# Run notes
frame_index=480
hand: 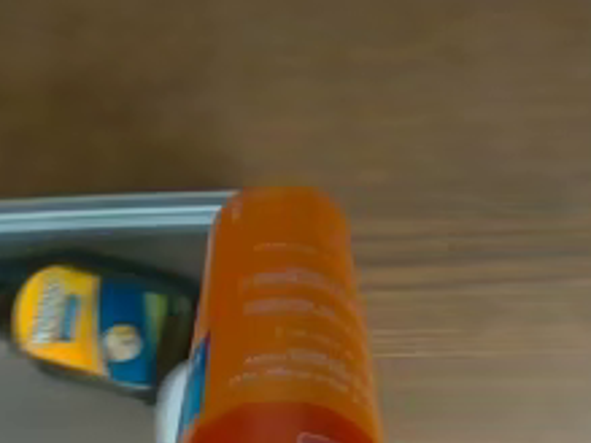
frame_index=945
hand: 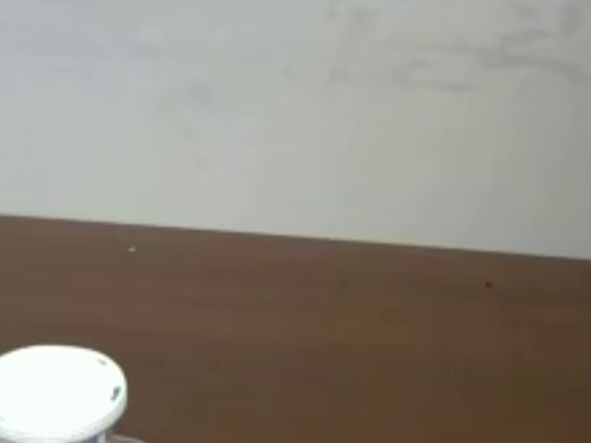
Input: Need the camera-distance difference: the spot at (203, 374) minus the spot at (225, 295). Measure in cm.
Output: -8.2
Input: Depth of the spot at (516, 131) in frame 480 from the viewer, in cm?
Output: 35.5
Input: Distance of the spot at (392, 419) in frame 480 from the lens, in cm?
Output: 35.3
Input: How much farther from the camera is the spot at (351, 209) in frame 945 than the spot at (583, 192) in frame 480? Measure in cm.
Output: 27.4
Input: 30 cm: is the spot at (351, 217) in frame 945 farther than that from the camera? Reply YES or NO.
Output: YES
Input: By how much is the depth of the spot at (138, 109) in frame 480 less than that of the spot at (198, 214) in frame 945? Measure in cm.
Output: 26.8
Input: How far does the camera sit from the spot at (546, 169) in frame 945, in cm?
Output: 61.0
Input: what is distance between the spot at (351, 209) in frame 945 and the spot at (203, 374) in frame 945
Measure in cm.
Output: 21.1
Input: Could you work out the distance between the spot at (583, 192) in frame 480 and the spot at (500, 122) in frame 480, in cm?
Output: 4.2
